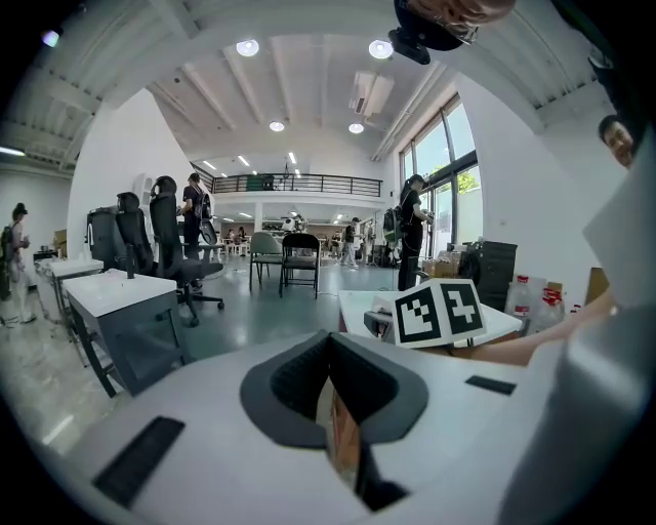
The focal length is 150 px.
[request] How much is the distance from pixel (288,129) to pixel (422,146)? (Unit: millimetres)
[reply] Roughly 4721 millimetres.
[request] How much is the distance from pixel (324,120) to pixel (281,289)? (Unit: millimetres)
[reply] Roughly 5982 millimetres.
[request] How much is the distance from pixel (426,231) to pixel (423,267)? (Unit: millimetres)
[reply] Roughly 1542 millimetres.
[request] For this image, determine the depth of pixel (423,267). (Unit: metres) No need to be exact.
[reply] 2.68 metres.
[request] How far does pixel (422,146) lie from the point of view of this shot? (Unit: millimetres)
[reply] Somewhere near 3604 millimetres.
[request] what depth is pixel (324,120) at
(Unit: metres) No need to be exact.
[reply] Somewhere near 4.43 metres.
